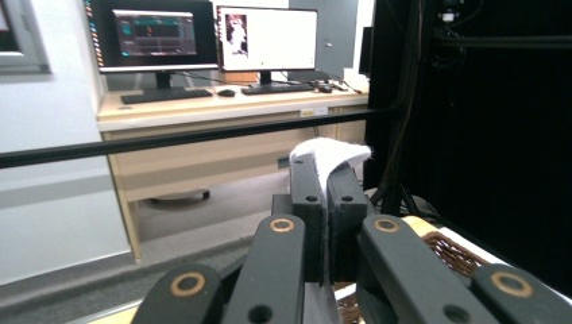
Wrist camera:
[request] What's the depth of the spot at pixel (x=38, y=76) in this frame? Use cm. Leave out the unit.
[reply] 104.8
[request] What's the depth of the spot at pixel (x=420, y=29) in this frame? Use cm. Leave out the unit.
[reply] 132.5
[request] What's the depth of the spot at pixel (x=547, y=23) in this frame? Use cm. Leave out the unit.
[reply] 103.5
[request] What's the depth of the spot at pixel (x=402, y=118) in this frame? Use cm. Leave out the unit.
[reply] 148.9
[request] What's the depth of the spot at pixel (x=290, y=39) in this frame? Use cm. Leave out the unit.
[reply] 183.6
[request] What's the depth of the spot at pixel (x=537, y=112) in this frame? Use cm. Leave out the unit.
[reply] 111.8
